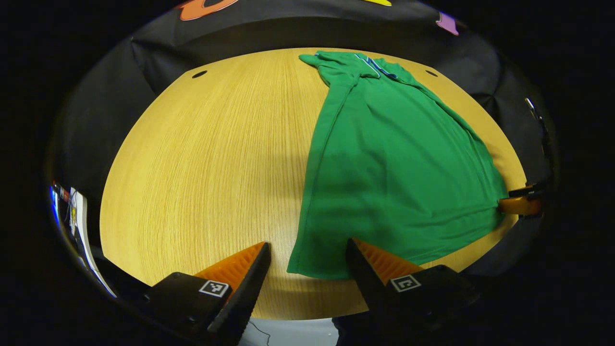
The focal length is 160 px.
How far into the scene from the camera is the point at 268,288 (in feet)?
0.340

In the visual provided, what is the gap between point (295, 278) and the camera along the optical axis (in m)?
0.110

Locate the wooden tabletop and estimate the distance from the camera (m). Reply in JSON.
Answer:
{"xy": [206, 168], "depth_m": 0.149}

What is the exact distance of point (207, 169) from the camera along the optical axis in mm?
149

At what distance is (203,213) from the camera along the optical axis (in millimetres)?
128

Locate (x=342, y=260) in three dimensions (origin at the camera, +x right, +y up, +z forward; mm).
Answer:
(34, -89, 118)

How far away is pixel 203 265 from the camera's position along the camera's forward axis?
106mm

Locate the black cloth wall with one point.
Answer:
(96, 110)

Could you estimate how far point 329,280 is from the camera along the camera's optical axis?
0.108 meters

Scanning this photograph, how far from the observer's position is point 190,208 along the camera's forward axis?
0.129 metres

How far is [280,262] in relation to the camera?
4.59 inches
